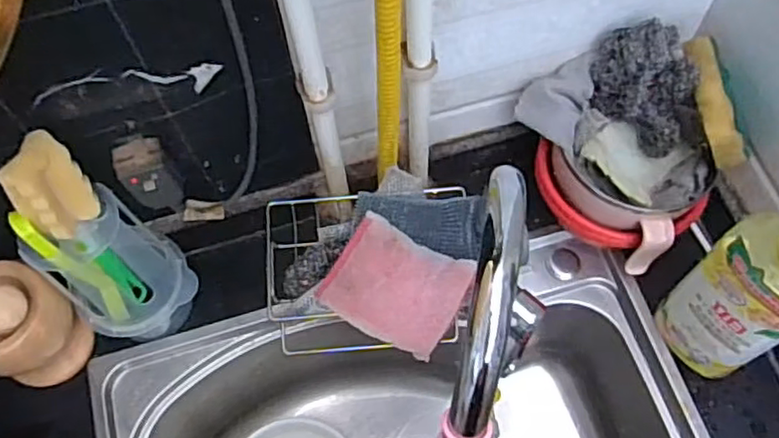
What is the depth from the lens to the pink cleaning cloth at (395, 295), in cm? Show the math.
Opposite edges: (337, 259), (456, 316)
Physical size across the view ≈ 10.7 cm
Size in pixels = √((456 − 337)² + (316 − 259)²) = 132 px
Focal length ≈ 650 px
Distance = focal length × physical size ÷ size in pixels = 650 × 10.7 ÷ 132 = 52.7 cm
